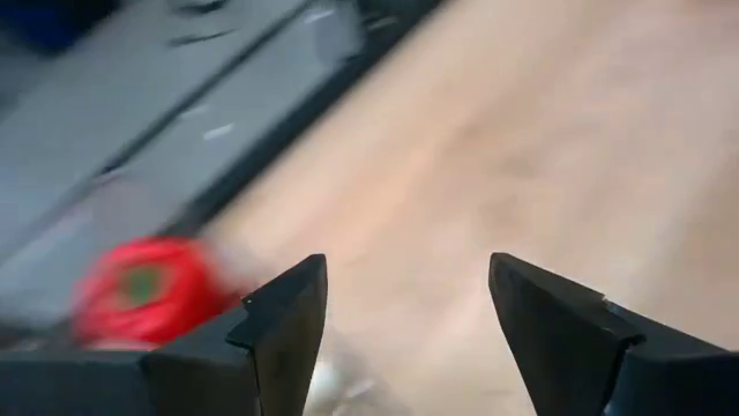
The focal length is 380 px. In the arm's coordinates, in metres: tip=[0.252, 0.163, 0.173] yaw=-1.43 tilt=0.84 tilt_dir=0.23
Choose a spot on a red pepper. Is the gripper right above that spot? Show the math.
Red pepper: at (144, 290)
Going straight down, the gripper lands at: (412, 354)
Gap right in the image ≈ -0.163 m
Gap up in the image ≈ 0.030 m
Image right, in the arm's axes = (cos(yaw), sin(yaw)) = (cos(-1.43), sin(-1.43)) = (0.140, -0.990)
Image up, in the arm's axes = (-sin(yaw), cos(yaw)) = (0.990, 0.140)
Move = gap right × image right + gap up × image up = -0.163 × (0.140, -0.990) + 0.030 × (0.990, 0.140) = (0.007, 0.166) m
Goal = tip + move = (0.252, 0.163) + (0.007, 0.166) = (0.259, 0.329) m
Distance to move = √(0.007² + 0.166²) = 0.166 m
Lined up (within 0.02 m)? 0.166 ≥ 0.02, so no
